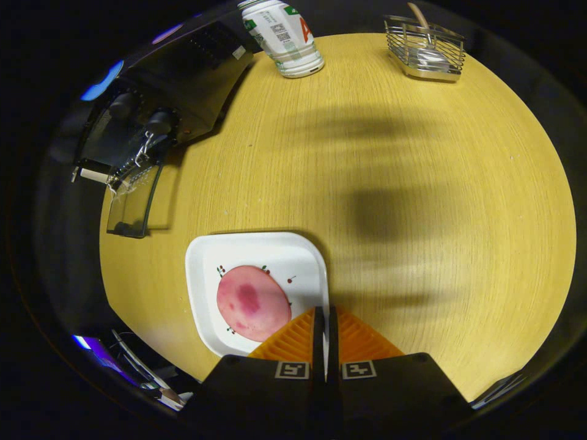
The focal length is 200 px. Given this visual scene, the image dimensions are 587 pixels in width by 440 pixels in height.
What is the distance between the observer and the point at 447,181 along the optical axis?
0.409ft

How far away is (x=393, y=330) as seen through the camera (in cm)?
13.0

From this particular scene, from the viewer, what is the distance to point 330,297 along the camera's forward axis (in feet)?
0.51

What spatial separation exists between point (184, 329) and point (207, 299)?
13.0 centimetres

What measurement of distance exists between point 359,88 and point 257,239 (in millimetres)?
208

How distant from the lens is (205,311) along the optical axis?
193mm

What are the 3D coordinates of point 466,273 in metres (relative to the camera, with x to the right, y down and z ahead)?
(0.137, 0.049, 0.111)

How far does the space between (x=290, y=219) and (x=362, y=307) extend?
10.6 cm

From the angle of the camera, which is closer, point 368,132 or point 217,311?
point 368,132

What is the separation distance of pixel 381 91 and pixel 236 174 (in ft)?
0.61

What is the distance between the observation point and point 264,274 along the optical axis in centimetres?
16.8

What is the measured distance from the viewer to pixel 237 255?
18.5 cm

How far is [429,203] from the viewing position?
0.427ft

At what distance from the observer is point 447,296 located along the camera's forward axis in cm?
11.6

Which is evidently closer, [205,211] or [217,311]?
[217,311]

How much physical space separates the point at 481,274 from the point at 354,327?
0.12m

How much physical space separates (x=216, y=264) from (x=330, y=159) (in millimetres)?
161

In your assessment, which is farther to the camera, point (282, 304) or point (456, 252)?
point (282, 304)

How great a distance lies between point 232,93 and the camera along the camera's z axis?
9.62 inches

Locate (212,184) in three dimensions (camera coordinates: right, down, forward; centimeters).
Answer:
(-9.7, -4.7, 22.1)

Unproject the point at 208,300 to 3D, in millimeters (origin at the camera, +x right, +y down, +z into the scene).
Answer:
(-102, 102, 197)
